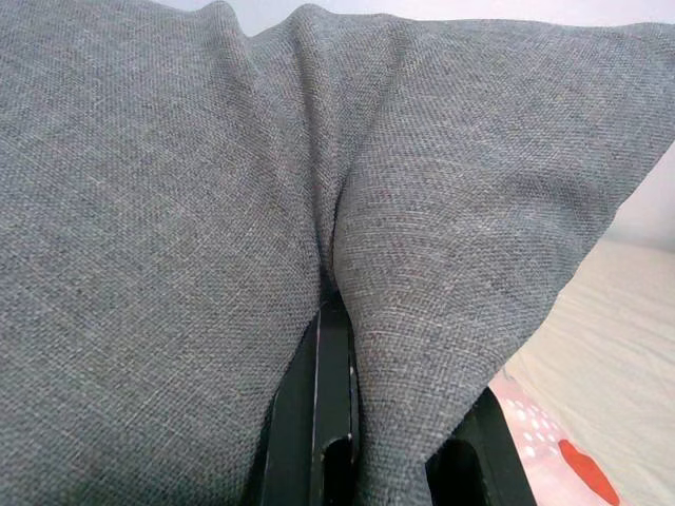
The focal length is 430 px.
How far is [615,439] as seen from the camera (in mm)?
509

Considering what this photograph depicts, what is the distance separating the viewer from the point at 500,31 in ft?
0.37

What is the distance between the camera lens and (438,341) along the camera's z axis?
0.219 ft

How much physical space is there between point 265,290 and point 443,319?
37mm

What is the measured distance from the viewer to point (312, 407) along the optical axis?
0.07 m

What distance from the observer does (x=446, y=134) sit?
0.09 metres

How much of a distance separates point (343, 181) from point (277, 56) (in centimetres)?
4.8

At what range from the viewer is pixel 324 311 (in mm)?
86

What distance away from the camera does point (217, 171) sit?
0.10 metres

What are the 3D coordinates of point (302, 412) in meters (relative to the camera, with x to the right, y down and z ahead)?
(-0.005, 0.025, 0.066)

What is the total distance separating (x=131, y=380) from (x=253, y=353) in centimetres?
2.1

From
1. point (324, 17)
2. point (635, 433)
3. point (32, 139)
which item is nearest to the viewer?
point (32, 139)

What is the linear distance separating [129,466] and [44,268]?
0.04m

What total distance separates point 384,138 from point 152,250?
5.4 cm

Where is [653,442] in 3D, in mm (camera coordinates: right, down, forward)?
(380, 233, 517)

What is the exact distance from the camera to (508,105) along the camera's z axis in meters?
0.10

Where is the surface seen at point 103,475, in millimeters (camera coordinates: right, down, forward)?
(-35, 34, 65)

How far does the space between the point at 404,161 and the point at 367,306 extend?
3.3cm

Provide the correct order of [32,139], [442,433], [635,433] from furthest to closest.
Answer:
[635,433] > [32,139] > [442,433]

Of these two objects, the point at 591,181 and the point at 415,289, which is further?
the point at 591,181

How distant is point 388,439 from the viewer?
0.06 meters

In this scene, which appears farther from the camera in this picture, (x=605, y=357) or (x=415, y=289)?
(x=605, y=357)

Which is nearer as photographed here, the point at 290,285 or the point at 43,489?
the point at 43,489
